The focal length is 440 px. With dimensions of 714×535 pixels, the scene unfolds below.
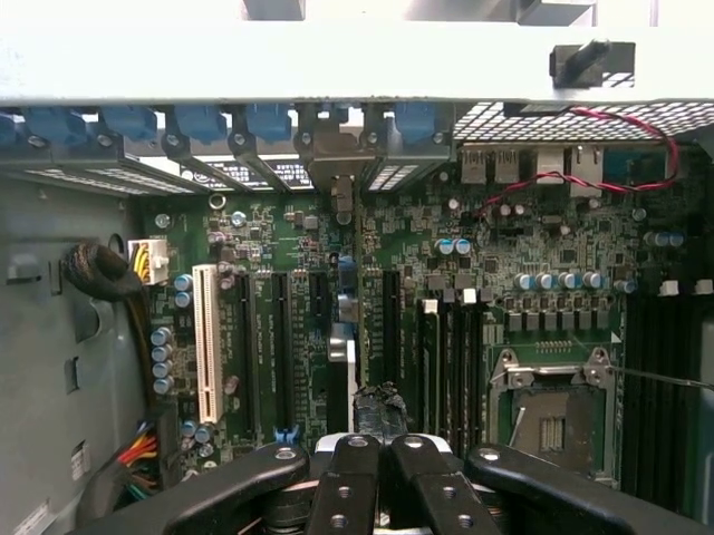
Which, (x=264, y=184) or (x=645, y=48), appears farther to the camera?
(x=264, y=184)

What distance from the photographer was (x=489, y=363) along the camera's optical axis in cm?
25.8

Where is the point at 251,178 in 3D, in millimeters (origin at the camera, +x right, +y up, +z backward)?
(-51, 46, -214)

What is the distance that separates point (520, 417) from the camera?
0.255 meters

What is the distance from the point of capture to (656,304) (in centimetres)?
25.8

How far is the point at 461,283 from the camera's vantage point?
25.2 centimetres

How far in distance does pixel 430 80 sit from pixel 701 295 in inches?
9.92

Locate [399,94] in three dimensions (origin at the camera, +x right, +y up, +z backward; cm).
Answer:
(1.0, 3.9, -9.7)

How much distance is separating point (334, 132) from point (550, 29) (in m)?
0.065

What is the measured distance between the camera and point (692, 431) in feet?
0.870

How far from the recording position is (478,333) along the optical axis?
9.96 inches

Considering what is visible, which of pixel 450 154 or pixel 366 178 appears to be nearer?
pixel 450 154

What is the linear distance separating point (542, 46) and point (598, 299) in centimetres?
20.1

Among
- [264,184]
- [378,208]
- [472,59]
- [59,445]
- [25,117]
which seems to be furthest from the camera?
[378,208]

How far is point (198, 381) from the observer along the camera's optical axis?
0.240 meters

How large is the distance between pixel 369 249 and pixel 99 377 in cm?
15.2

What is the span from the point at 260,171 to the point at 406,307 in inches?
4.76

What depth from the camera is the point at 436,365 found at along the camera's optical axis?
0.230 metres

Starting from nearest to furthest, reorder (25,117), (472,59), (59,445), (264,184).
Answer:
(472,59), (25,117), (59,445), (264,184)

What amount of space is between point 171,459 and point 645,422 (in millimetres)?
279

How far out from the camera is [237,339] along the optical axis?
9.87 inches

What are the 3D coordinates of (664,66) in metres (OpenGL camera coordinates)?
(0.070, 0.047, -0.099)
